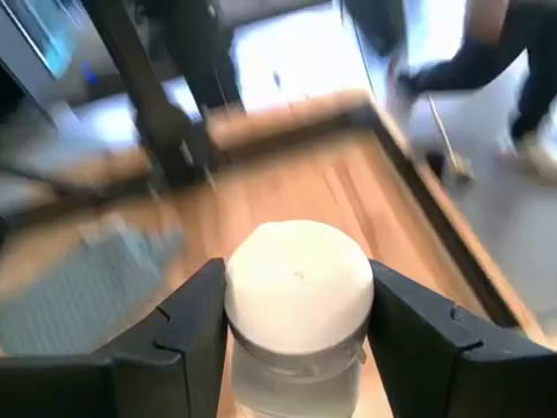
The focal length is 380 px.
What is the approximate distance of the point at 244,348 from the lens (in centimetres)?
8.8

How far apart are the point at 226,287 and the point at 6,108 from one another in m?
3.368

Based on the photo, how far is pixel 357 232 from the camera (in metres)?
0.572

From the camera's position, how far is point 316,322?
8.4 centimetres

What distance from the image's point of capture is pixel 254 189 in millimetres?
672

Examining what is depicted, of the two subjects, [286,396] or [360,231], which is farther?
[360,231]

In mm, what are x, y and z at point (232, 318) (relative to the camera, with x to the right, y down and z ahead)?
(-11, 25, 87)

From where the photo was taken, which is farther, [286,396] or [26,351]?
[26,351]

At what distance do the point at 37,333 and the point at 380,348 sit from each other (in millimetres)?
565

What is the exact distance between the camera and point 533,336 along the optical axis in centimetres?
41.8

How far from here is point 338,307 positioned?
8.6 cm

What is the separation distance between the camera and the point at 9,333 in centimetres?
50.3

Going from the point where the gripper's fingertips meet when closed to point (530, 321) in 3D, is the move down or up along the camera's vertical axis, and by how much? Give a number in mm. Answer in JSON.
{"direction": "down", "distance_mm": 108}

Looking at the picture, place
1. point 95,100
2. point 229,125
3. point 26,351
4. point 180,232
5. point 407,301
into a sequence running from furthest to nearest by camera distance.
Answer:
point 95,100, point 229,125, point 180,232, point 26,351, point 407,301

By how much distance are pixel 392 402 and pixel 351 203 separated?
0.537 meters

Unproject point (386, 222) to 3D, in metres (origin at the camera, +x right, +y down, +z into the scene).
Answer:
(0.163, 0.020, 0.574)

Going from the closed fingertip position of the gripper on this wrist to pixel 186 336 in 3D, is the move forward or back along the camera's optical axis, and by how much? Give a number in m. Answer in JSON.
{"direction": "back", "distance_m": 0.046}

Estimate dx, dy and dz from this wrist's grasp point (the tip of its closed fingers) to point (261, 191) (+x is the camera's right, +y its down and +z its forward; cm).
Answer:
(-3.7, -5.0, 55.8)

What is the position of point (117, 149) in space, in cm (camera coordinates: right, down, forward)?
(-36.4, -13.5, 83.6)

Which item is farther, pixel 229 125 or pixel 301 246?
pixel 229 125

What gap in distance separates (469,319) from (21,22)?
3.567 meters

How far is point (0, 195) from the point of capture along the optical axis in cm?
70.8

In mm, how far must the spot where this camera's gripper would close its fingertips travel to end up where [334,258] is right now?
19

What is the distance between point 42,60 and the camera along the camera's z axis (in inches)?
113.76

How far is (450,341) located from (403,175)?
59.6 centimetres

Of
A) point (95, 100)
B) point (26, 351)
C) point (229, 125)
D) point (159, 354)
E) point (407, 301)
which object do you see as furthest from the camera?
point (95, 100)

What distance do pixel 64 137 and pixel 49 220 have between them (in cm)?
27.8
